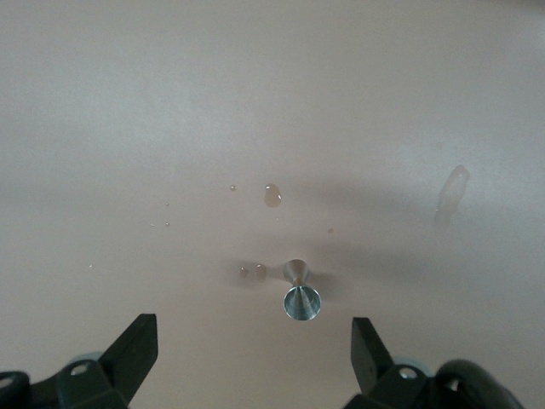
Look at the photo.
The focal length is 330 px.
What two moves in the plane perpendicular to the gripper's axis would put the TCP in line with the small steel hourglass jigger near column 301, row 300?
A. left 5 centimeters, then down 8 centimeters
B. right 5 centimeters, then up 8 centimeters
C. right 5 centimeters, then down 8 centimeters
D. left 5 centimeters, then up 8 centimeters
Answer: C
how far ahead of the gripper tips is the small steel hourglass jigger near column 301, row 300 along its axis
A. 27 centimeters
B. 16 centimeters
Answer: A
